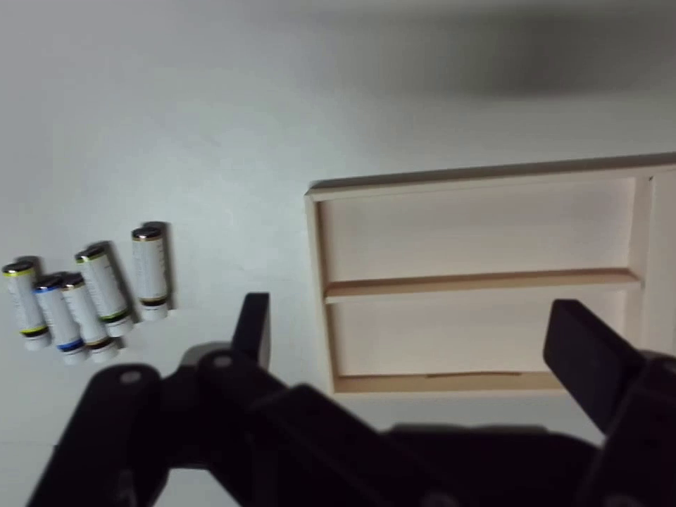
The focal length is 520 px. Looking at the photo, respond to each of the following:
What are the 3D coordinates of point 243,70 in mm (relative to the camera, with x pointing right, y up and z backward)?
(-72, 139, -391)

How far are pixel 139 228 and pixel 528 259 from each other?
0.326 m

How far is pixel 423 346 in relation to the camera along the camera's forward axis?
1.509 ft

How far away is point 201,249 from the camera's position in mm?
438

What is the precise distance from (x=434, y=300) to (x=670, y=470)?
0.367 meters

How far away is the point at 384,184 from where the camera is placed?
1.358ft

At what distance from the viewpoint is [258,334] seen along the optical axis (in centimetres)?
12.9

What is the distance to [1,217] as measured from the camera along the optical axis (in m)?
0.436

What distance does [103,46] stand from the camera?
389mm

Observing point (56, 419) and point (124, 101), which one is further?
point (56, 419)

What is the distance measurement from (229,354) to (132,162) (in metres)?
0.347

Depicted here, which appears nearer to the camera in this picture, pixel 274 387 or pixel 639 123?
pixel 274 387

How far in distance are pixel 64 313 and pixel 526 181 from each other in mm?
400

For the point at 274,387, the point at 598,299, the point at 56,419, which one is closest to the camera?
the point at 274,387

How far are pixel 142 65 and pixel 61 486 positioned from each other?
0.379 meters

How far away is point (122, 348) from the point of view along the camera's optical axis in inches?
18.54

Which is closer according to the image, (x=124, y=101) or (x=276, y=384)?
(x=276, y=384)

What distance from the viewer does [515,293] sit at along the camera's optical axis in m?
0.429

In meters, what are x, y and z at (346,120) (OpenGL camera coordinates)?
(0.006, 0.103, -0.399)

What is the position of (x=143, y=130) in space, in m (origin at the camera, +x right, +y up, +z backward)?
(-0.156, 0.099, -0.408)

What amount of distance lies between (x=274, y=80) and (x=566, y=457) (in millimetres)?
355

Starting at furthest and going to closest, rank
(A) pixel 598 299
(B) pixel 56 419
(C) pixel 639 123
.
(B) pixel 56 419 > (A) pixel 598 299 > (C) pixel 639 123

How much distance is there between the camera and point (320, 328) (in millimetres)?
443
